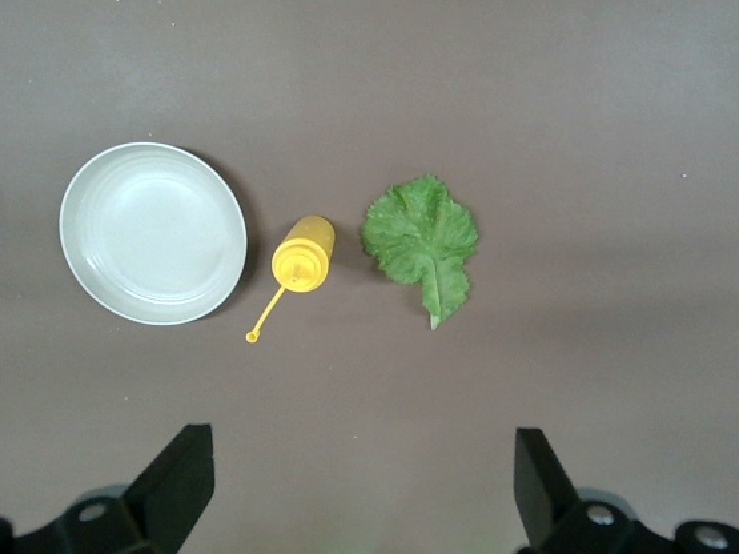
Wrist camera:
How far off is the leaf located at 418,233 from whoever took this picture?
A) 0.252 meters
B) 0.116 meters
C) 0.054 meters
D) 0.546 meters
D
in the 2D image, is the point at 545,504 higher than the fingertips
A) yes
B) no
B
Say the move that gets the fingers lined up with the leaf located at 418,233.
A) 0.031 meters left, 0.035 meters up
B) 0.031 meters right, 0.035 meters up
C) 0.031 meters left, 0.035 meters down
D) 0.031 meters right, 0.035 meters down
B
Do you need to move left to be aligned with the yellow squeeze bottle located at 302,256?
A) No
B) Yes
B
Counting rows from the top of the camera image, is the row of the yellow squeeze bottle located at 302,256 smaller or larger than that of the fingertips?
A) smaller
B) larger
A
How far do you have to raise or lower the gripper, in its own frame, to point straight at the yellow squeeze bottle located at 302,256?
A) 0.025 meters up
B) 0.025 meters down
A
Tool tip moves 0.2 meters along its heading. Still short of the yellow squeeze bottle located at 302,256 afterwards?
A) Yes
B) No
A
